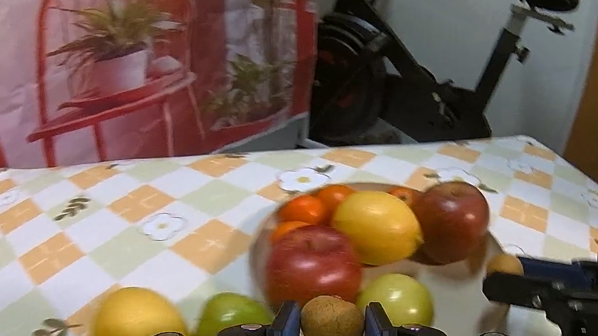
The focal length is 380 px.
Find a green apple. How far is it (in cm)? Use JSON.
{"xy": [406, 299], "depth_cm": 20.9}
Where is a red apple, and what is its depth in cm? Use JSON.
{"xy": [453, 211], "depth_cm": 26.8}
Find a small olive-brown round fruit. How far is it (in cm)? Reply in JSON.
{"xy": [333, 322], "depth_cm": 13.7}
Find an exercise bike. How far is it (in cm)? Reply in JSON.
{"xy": [352, 93], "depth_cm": 132.6}
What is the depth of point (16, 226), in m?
0.296
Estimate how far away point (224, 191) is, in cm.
37.4
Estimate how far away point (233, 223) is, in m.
0.332
